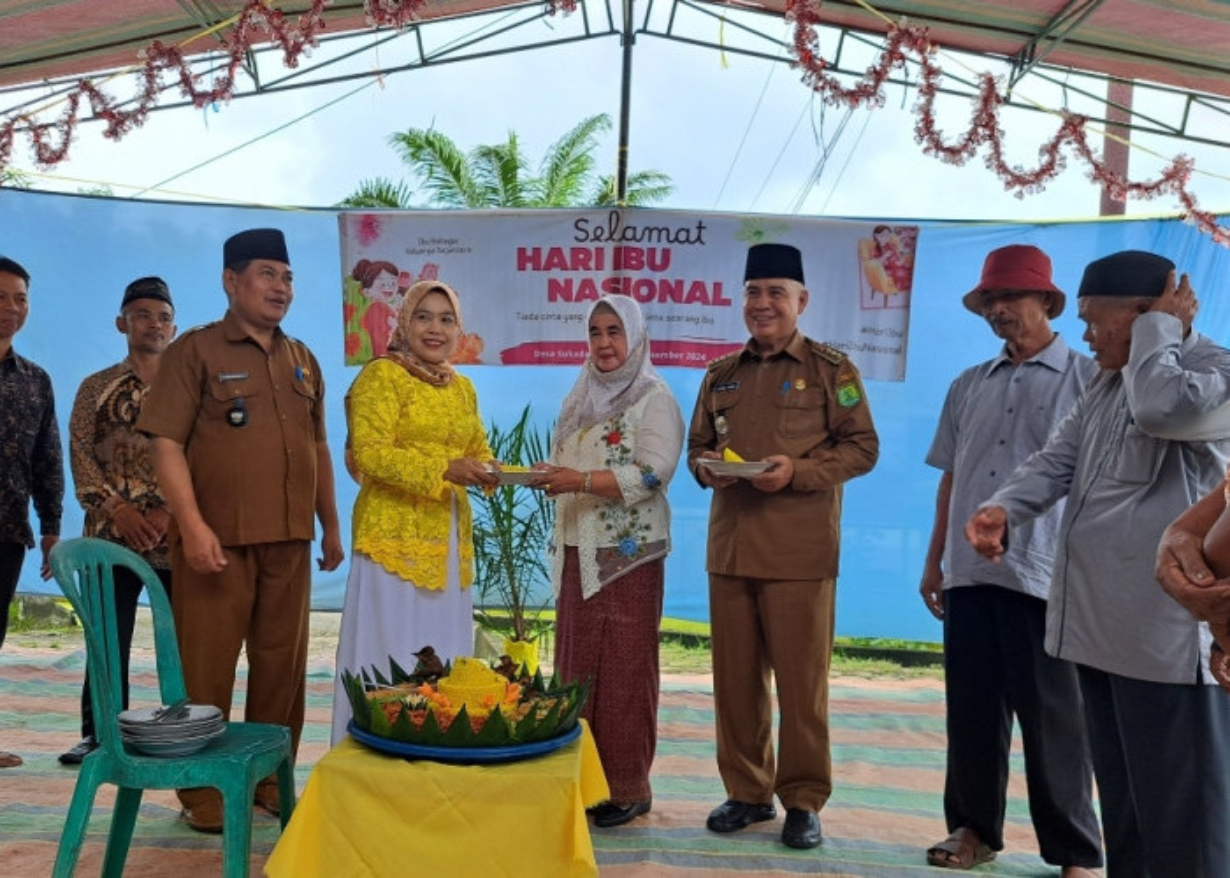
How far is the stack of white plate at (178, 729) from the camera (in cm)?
255.9
